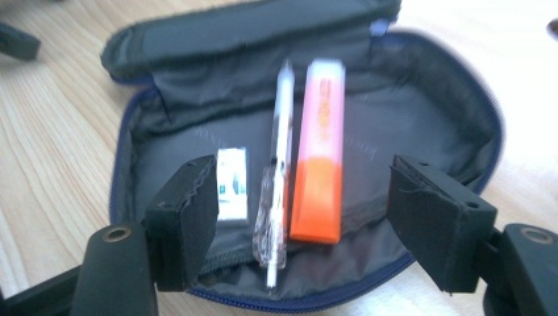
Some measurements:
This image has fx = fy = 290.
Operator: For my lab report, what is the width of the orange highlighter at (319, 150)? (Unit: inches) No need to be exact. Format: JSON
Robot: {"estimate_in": 1}
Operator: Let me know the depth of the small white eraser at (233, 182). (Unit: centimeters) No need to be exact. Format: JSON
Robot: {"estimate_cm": 16}
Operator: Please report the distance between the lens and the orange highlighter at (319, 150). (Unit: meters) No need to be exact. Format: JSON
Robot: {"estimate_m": 0.15}
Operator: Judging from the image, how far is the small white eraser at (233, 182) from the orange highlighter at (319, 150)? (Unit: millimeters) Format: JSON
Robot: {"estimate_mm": 50}
